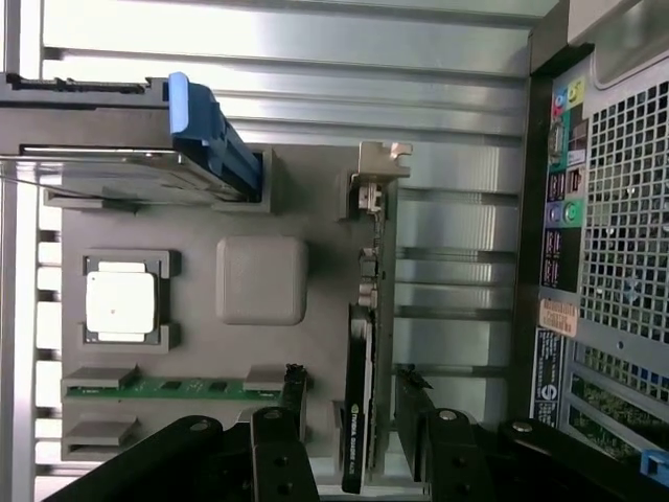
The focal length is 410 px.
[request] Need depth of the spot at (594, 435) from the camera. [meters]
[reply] 0.232 m
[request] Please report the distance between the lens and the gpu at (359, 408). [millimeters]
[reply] 200 mm
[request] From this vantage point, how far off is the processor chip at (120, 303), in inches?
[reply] 10.0 in
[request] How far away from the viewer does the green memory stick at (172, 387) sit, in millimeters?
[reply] 256 mm
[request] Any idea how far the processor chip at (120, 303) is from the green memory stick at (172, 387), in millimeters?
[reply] 61 mm
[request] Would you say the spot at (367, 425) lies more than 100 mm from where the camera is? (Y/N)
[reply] Y
